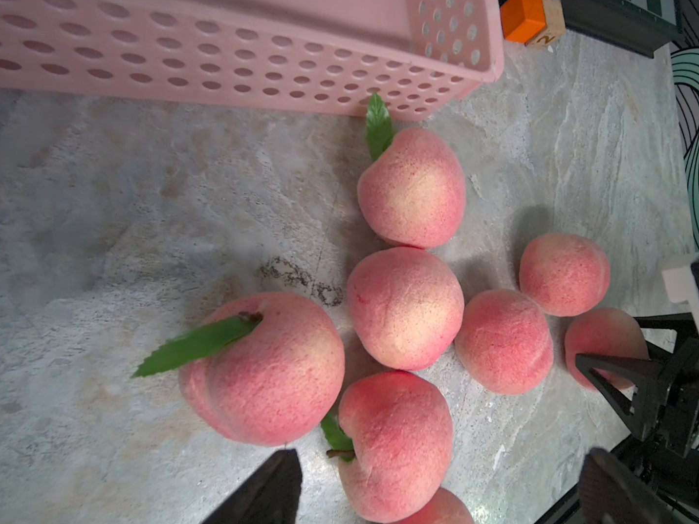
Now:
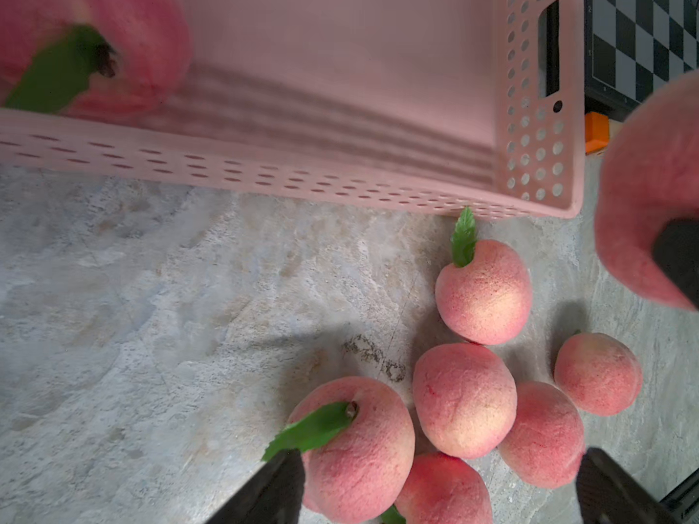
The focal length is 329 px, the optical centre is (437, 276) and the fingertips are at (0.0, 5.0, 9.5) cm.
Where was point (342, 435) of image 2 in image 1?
[238, 344]
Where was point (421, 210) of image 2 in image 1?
[325, 108]
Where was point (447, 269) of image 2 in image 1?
[366, 170]
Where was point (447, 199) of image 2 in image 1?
[344, 78]
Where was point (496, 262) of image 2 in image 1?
[411, 142]
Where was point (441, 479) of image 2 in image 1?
[384, 391]
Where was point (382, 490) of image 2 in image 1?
[296, 396]
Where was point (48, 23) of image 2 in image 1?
out of view
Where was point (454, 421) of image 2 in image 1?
[387, 325]
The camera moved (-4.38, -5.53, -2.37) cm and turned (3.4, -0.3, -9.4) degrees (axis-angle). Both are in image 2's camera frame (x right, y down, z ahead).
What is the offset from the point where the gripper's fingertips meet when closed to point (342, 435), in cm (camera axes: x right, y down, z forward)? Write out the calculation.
In image 1: (238, 344)
Lens distortion: small
Corrected for the turn = (238, 344) rotated by (-3.4, 0.3, 9.4) degrees = (228, 331)
Disparity in x = 228 - 342 = -114 px
Pixels from centre = 228 - 437 = -209 px
Depth = (focal length * move right - pixels from centre * move ahead) / disparity = (329 * (-4.38) - (-209) * (-2.37)) / (-114) = (-1441.02 - 495.33) / (-114) = -1936.35 / (-114) = 17.0 cm
Right of the camera ≈ -4.9 cm
Down from the camera ≈ 7.7 cm
Offset = (right, down, depth) - fingertips = (-4.9, 7.7, 17.0) - (0.0, 5.0, 9.5) = (-4.9, 2.7, 7.5) cm
Between the fingers? no
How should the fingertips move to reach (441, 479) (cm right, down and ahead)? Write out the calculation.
In image 1: (384, 391)
Lens distortion: small
Corrected for the turn = (384, 391) rotated by (-3.4, 0.3, 9.4) degrees = (365, 403)
Disparity in x = 365 - 441 = -76 px
Pixels from centre = 365 - 437 = -72 px
Depth = (focal length * move right - pixels from centre * move ahead) / disparity = (329 * (-4.38) - (-72) * (-2.37)) / (-76) = (-1441.02 - 170.64) / (-76) = -1611.66 / (-76) = 21.2 cm
Right of the camera ≈ 0.2 cm
Down from the camera ≈ 12.3 cm
Offset = (right, down, depth) - fingertips = (0.2, 12.3, 21.2) - (0.0, 5.0, 9.5) = (0.2, 7.3, 11.7) cm
Between the fingers? no
